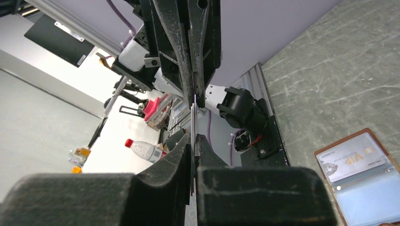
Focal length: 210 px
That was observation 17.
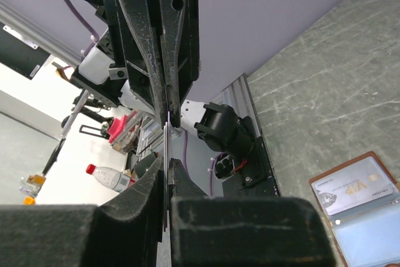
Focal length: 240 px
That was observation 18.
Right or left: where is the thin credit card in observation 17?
Right
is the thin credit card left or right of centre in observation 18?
Right
